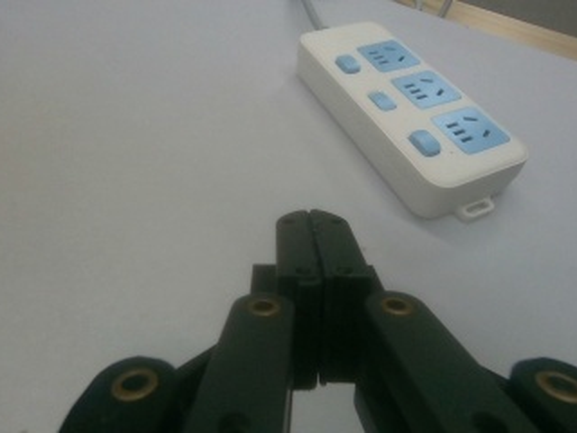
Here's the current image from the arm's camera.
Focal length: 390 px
closest between the surface at (329,33) and the surface at (437,213):
the surface at (437,213)
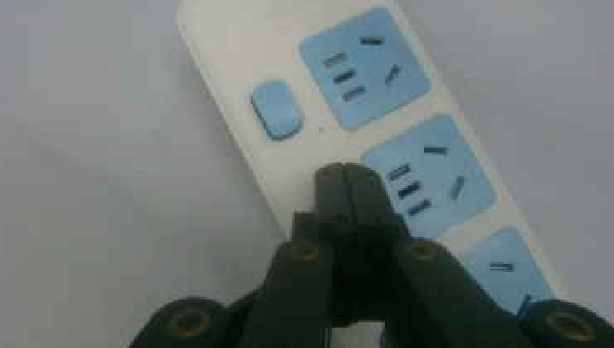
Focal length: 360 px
closest between the surface at (344,103) and the surface at (240,154):
the surface at (344,103)
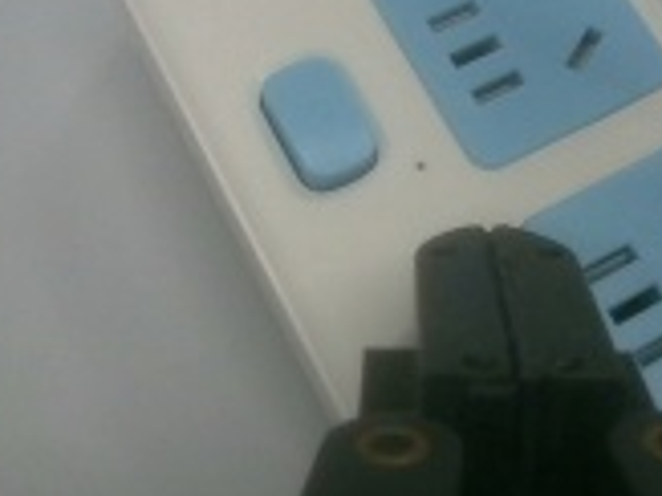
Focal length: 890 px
closest between the surface at (493,46) and the surface at (119,115):
the surface at (493,46)
